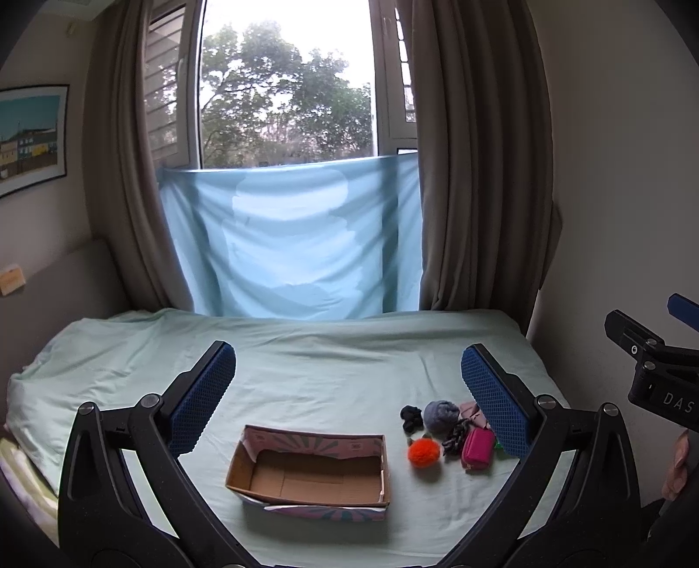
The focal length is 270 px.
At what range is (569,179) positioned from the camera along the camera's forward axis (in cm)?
70.7

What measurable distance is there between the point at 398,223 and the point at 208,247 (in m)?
0.931

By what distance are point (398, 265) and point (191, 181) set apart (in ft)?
3.528

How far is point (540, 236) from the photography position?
2.886ft

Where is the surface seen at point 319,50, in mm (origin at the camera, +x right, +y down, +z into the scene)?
(-133, -966, 900)

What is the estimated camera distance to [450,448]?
0.497m

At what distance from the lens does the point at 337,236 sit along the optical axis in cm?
117.9

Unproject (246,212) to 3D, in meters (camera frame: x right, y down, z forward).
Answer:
(-0.464, -0.256, 1.143)

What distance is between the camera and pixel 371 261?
48.35 inches

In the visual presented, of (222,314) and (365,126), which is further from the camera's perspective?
(222,314)

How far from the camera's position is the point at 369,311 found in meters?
1.340

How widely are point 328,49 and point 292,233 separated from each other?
0.878m

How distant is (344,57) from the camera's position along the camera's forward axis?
914 mm

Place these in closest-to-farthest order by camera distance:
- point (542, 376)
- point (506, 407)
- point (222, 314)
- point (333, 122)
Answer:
point (506, 407) → point (542, 376) → point (333, 122) → point (222, 314)

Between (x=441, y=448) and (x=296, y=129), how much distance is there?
4.104 ft

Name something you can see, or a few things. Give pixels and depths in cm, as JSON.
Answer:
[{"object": "pale green bed sheet", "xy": [332, 362], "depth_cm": 85.1}, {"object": "orange pompom", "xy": [422, 452], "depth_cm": 47.1}, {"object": "empty cardboard box", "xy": [311, 474], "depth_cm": 47.8}, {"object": "blue cloth", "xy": [296, 240], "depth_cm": 118.9}, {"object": "black scrunchie", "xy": [411, 417], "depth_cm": 60.6}, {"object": "pink pouch", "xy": [477, 446], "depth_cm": 47.2}]

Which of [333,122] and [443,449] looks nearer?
[443,449]

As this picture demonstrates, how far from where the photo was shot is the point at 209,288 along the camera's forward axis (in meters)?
1.306
